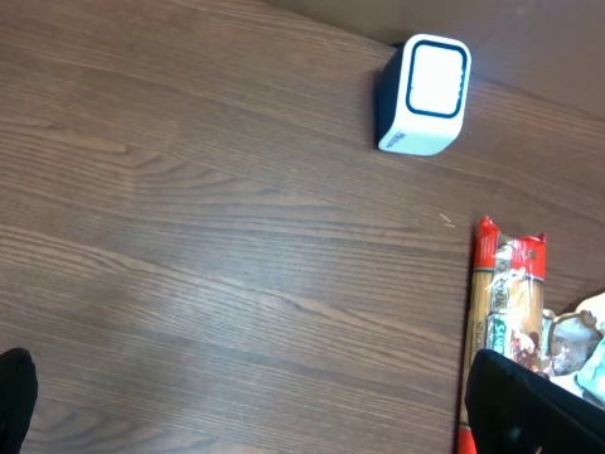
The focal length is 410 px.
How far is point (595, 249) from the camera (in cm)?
56.5
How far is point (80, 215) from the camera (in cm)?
44.0
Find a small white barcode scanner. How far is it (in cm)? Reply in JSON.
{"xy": [421, 90], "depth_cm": 47.7}
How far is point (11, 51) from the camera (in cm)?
46.7
